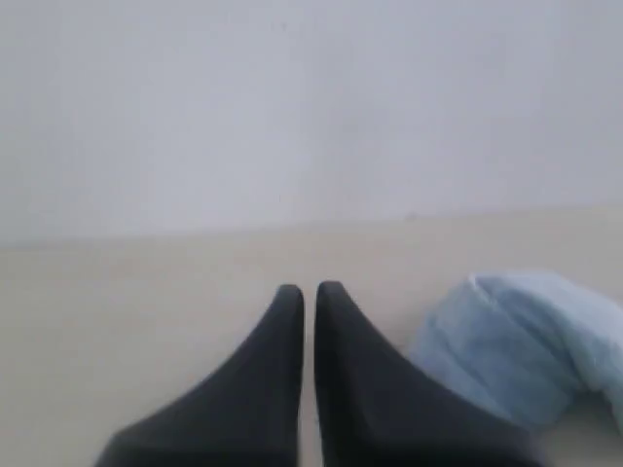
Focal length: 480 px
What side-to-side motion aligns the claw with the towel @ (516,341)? Right 18.8 centimetres
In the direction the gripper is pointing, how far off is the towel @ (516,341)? 27.3 centimetres
